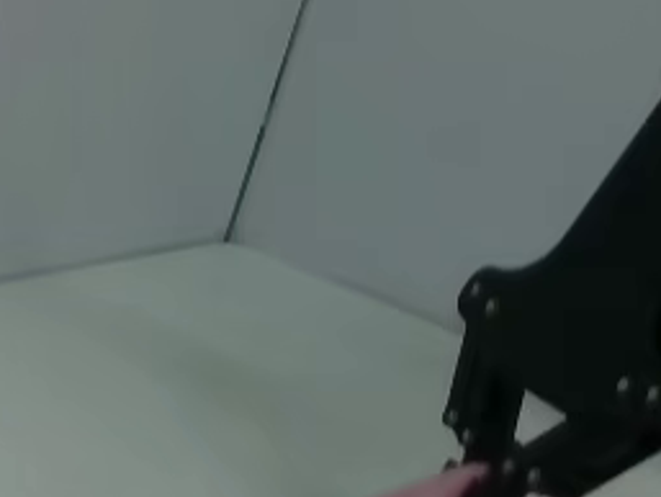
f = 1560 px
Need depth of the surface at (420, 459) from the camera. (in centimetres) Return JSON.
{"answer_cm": 70.0}
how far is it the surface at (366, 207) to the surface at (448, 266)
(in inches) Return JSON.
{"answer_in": 2.3}
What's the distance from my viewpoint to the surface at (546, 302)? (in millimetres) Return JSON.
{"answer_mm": 446}
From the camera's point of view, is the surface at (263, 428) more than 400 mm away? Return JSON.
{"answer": true}
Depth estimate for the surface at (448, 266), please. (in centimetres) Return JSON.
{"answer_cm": 92.0}
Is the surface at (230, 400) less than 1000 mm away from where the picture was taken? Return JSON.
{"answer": true}
